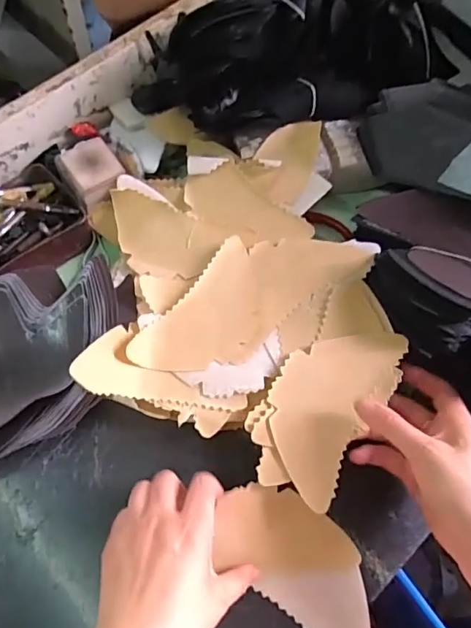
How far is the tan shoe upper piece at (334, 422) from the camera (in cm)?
38.3
